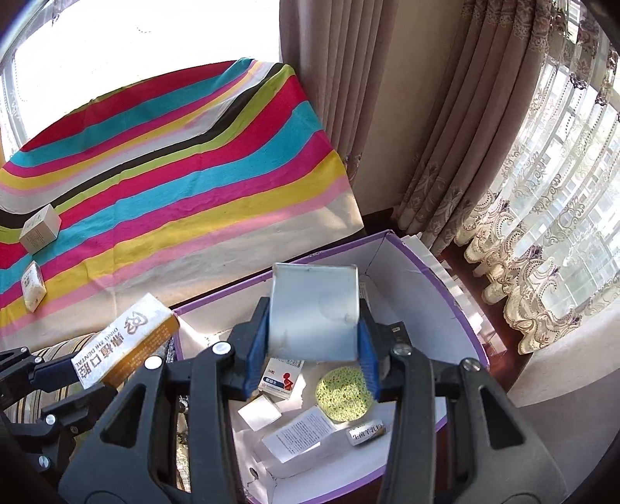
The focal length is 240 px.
Operator: The striped cloth located at (186, 186) from the round yellow-green sponge located at (343, 394), distance?
Robot: 0.387m.
Operator: Is the leaflet located at (298, 430) less than 0.097m away from where the picture was taken? Answer yes or no.
Robot: No.
Operator: Distance of the tube located at (366, 432) relative to the plain pale box located at (314, 330)?
Robot: 0.251m.
Operator: How far off is the round yellow-green sponge located at (343, 394) from whoever took this picture?
Robot: 0.262m.
Operator: Estimate the camera's range to the tube located at (366, 432).
Robot: 0.224m.
Operator: Quick check: how far is the leaflet located at (298, 430) from the small medicine packet located at (281, 378)?
Robot: 0.072m.
Operator: How far off is the striped cloth located at (186, 186) from whoever took this picture?
Robot: 0.344m.
Operator: Distance from camera: which is greater, the small medicine packet located at (281, 378) or the plain pale box located at (314, 330)?
Robot: The small medicine packet.
